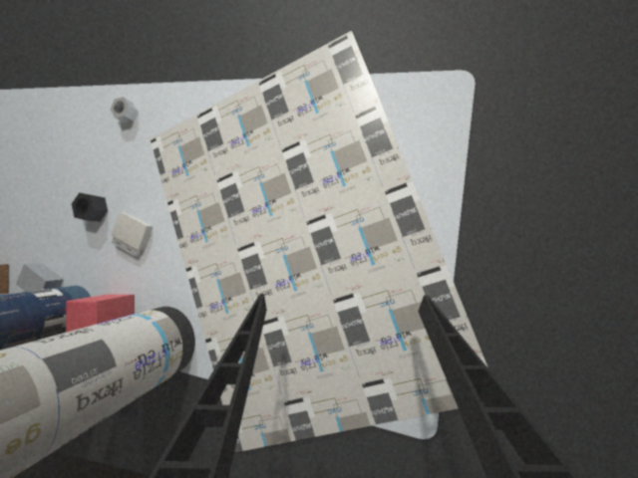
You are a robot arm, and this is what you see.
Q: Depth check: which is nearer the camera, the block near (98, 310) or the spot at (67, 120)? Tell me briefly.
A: Looks like the block near (98, 310).
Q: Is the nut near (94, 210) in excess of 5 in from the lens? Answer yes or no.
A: yes
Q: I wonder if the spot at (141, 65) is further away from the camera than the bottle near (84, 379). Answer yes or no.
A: yes
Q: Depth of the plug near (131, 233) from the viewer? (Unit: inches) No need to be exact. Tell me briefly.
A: Around 9 in.
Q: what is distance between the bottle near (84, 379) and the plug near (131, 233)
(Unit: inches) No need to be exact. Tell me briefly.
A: ~5 in
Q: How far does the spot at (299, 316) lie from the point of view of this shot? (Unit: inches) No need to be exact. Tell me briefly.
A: That's 8 in.
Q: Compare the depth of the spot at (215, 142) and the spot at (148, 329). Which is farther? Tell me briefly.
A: The farther one is the spot at (215, 142).
